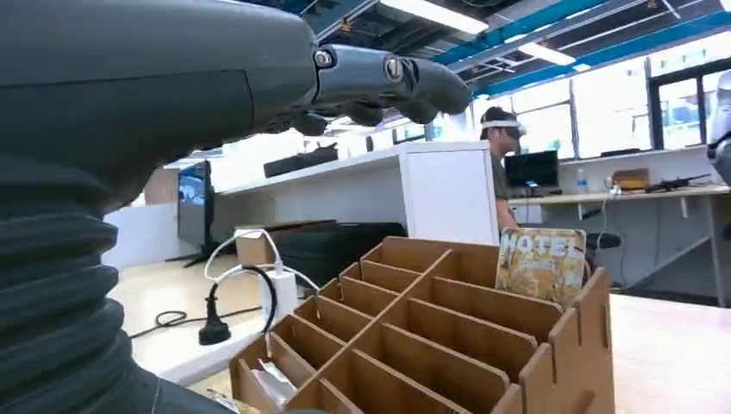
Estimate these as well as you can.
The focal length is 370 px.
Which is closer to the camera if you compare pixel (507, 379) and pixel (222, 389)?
pixel (507, 379)
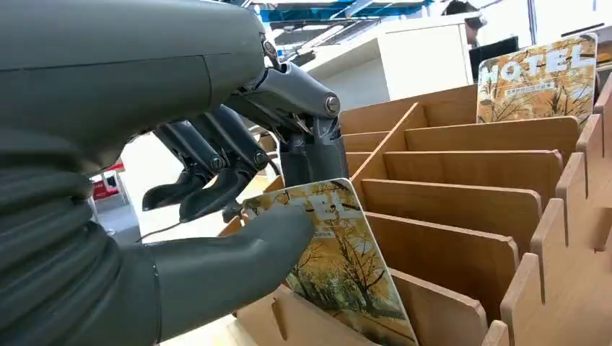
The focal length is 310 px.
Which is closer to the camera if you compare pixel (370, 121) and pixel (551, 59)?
pixel (551, 59)
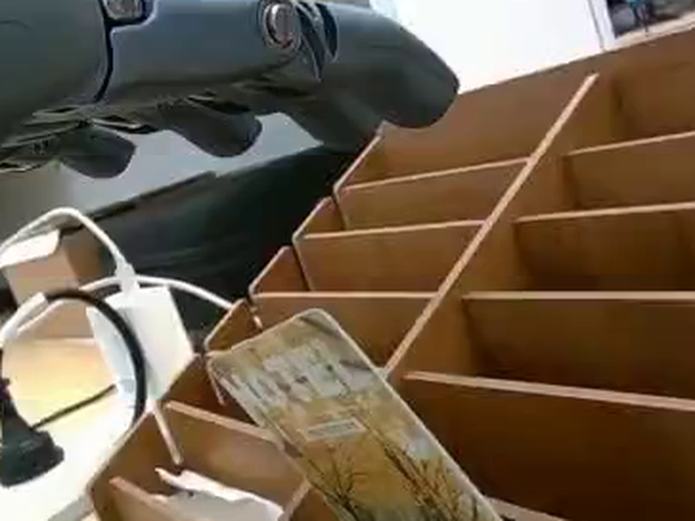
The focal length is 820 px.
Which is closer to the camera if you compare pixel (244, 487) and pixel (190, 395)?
pixel (244, 487)
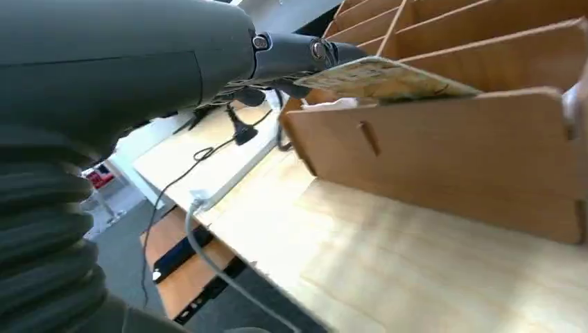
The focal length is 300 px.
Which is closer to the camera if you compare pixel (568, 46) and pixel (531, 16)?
pixel (568, 46)
